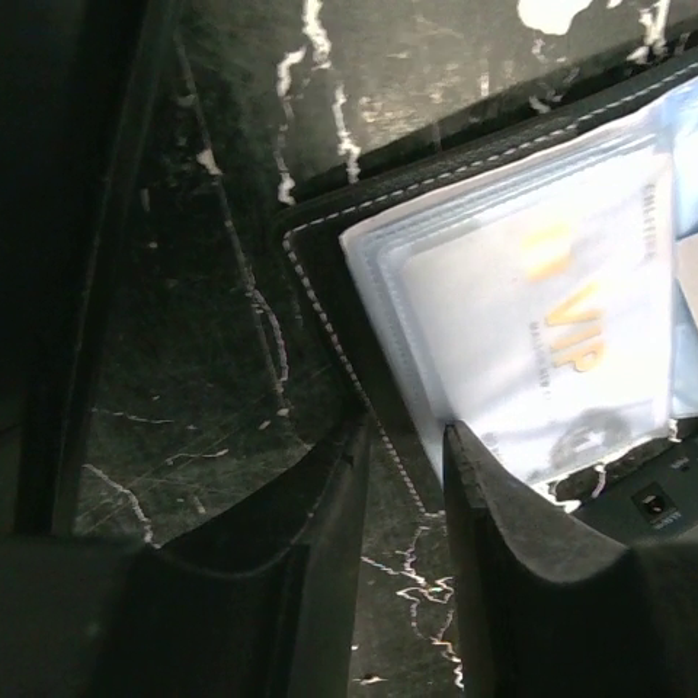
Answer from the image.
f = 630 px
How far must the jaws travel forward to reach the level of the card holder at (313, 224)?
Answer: Close to 1.1 centimetres.
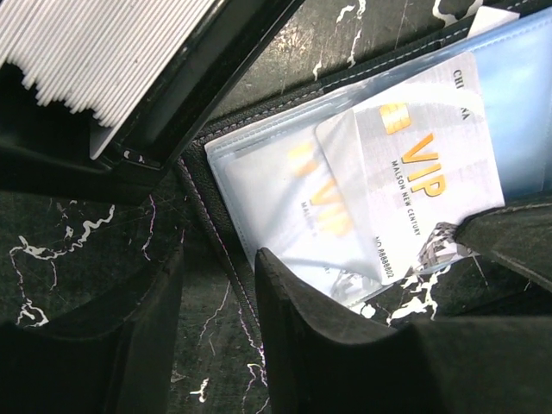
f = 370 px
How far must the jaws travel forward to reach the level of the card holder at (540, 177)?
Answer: Close to 2.7 centimetres.
